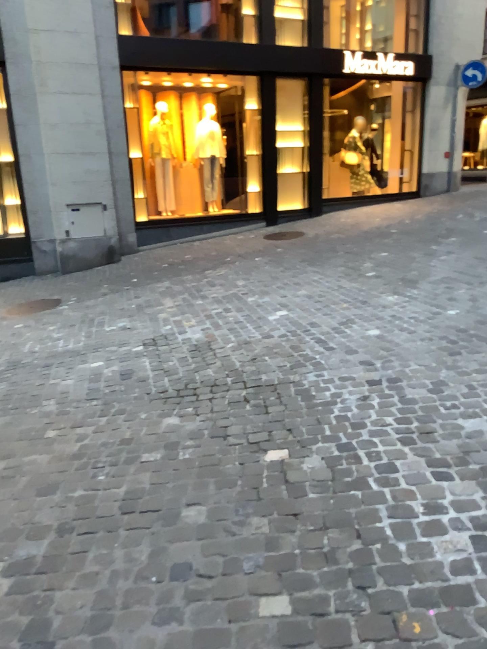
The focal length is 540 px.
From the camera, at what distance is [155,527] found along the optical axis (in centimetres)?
204

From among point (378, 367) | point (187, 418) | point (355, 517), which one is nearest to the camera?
point (355, 517)

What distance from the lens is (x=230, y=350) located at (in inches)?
162

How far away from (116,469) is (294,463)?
839 mm

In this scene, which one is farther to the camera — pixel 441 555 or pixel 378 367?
pixel 378 367

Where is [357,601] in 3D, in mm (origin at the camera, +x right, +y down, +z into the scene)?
(339, 834, 1575)

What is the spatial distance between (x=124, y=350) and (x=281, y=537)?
113 inches

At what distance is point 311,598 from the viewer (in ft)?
5.24

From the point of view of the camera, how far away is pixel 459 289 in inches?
191

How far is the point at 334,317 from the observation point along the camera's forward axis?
4598mm

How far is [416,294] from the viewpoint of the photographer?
4883 mm

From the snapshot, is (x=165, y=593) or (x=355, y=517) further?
(x=355, y=517)

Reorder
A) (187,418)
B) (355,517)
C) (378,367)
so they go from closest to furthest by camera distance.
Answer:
(355,517), (187,418), (378,367)

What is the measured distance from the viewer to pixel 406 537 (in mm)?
1821

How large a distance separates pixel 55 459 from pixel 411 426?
5.85 ft

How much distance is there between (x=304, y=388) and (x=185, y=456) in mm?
959

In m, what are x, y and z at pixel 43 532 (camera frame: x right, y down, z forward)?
(-0.78, 0.84, 2.10)

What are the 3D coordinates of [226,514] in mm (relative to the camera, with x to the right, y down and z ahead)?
(-65, 765, 2076)

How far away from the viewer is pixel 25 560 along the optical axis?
76.3 inches

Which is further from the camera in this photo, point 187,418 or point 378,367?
point 378,367

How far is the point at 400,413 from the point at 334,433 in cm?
38

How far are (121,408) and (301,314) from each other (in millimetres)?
2050

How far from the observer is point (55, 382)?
12.9 ft
